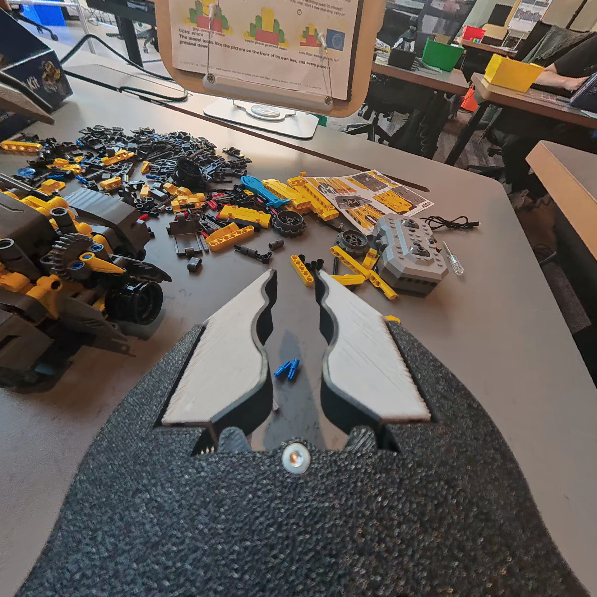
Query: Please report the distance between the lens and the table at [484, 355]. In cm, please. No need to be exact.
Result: Approx. 23cm.
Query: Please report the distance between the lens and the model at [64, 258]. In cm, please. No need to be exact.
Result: Approx. 14cm.
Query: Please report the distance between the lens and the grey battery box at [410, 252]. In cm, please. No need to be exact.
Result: Approx. 25cm.
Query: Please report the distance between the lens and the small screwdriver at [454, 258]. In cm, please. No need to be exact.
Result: Approx. 31cm.
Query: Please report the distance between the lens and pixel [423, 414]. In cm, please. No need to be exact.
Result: Approx. 6cm.
